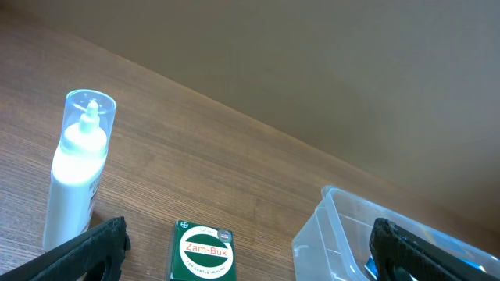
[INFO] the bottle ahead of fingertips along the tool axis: 7 centimeters.
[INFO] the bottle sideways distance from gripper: Left: 11 centimeters.
